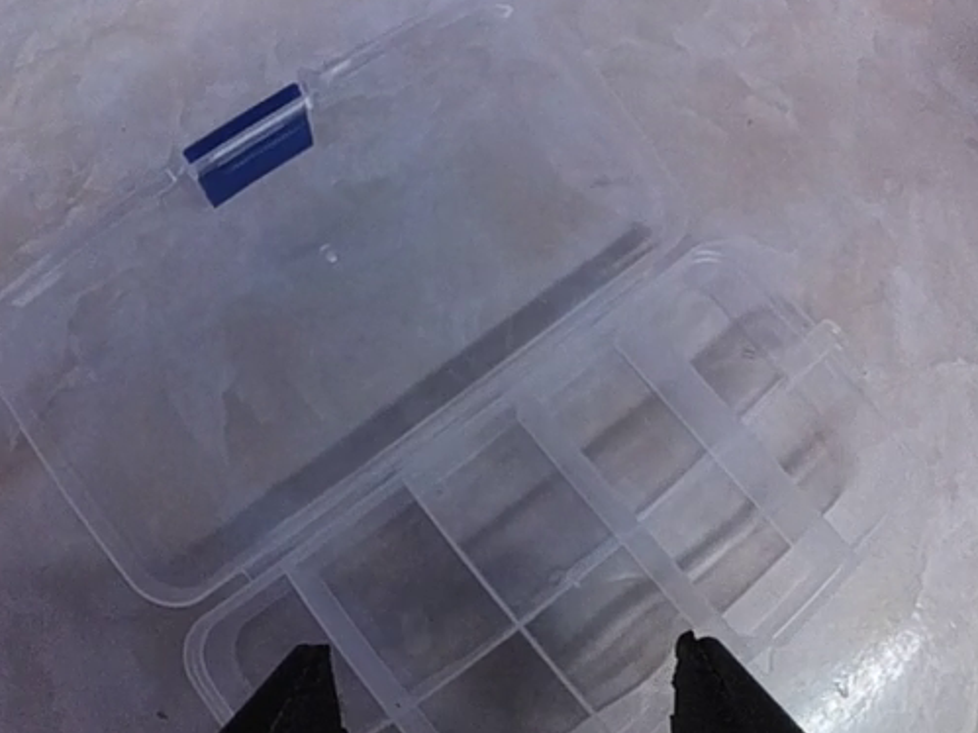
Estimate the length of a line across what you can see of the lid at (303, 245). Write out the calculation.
Real size ≈ 7.0 cm
Edges: (220, 128), (432, 425)
Apparent size = √((432 − 220)² + (425 − 128)²) = 365 px
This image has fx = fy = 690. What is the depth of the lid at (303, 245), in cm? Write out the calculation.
Distance = focal length × real size ÷ apparent size = 690 × 7.0 ÷ 365 = 13.2 cm
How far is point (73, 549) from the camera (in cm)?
12.0
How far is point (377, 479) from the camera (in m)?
0.129
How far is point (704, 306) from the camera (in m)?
0.144
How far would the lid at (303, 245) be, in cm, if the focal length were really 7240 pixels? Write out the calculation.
Distance = focal length × real size ÷ apparent size = 7240 × 7.0 ÷ 365 = 138.8 cm
